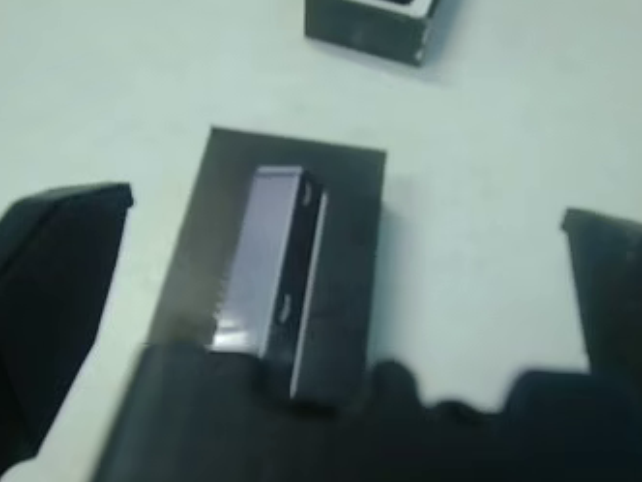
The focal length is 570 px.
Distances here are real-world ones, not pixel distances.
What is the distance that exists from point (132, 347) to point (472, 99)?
15.3 centimetres

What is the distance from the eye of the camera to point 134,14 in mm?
240

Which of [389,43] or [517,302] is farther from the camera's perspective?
[389,43]

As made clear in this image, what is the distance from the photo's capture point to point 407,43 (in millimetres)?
222

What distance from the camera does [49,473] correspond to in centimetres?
15.2

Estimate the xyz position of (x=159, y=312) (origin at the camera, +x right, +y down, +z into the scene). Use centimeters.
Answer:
(-4.1, 1.8, 14.7)

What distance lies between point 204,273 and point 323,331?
0.035 m

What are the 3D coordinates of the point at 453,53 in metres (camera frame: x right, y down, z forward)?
(0.055, -0.077, 0.234)

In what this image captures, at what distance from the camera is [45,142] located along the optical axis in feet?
0.674

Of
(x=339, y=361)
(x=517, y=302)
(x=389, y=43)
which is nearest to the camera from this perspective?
(x=339, y=361)

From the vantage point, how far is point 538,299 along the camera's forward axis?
0.587 feet

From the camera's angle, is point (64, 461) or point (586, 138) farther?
point (586, 138)

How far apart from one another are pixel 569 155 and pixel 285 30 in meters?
0.124

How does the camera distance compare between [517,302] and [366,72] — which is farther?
[366,72]

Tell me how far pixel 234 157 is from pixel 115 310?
59 mm

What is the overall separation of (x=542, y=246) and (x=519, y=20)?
11.4 centimetres

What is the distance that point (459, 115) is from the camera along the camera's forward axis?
0.218 metres

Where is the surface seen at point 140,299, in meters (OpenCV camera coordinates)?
(-0.055, 0.018, 0.176)

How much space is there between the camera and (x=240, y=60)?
8.99 inches

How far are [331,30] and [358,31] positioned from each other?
0.011 meters

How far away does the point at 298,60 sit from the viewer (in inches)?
9.03

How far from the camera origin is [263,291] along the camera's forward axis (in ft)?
0.481

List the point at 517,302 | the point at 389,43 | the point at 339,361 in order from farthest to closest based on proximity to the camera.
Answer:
the point at 389,43 > the point at 517,302 > the point at 339,361
